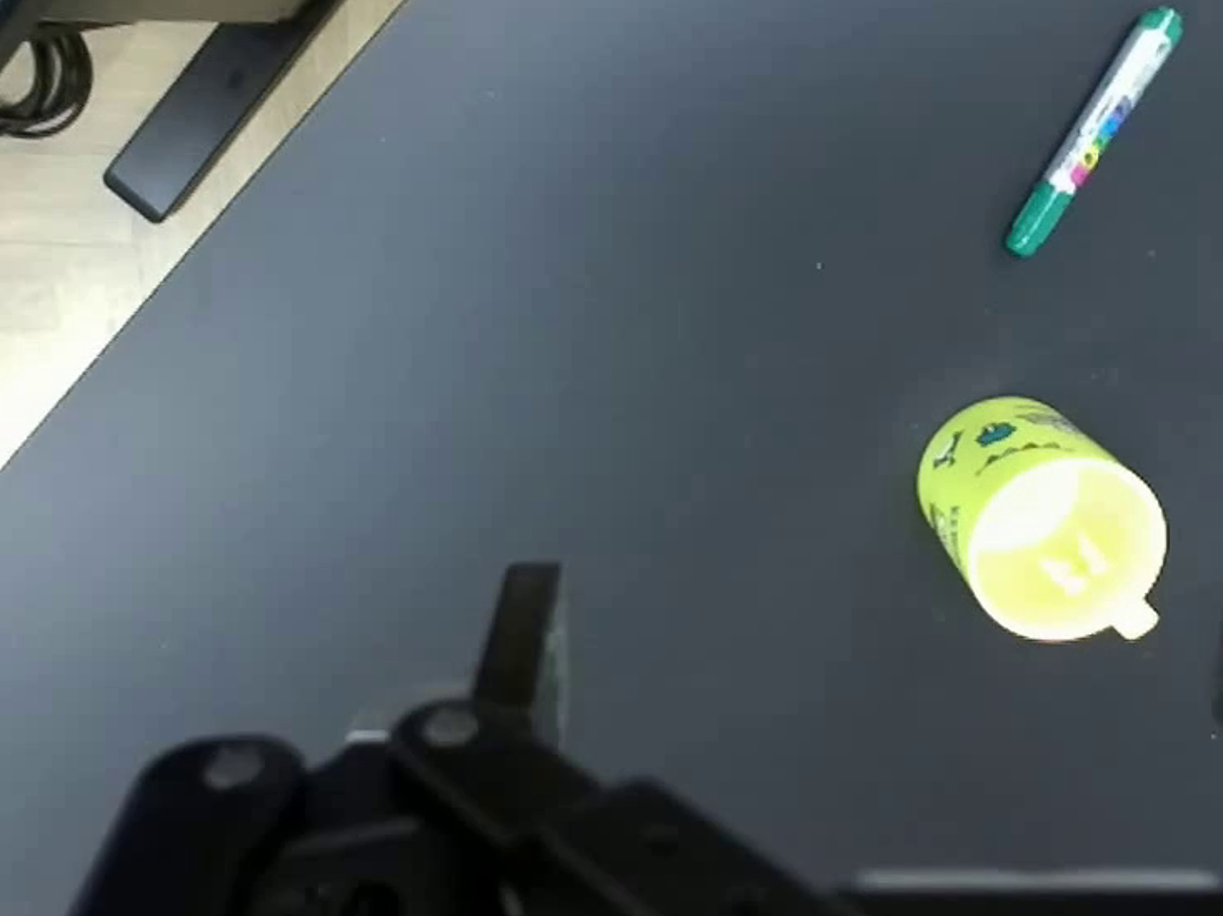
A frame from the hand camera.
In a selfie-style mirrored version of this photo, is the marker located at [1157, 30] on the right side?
no

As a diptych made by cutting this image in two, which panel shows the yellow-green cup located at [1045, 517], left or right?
right

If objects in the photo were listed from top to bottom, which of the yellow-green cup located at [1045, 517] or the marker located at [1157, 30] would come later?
the yellow-green cup

